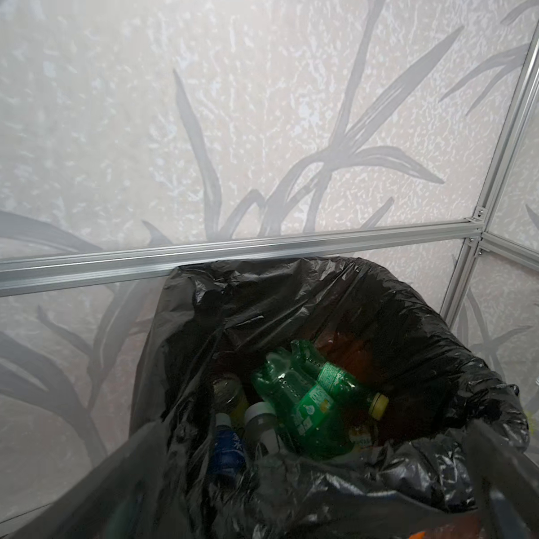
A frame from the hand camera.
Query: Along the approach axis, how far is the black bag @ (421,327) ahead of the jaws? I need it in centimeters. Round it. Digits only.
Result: 22
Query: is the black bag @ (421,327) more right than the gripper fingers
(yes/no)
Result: Yes
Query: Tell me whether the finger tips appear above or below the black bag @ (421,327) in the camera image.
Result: Below
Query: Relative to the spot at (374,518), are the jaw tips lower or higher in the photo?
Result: Higher
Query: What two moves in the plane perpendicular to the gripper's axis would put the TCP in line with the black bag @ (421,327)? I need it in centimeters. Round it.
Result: right by 13, down by 13
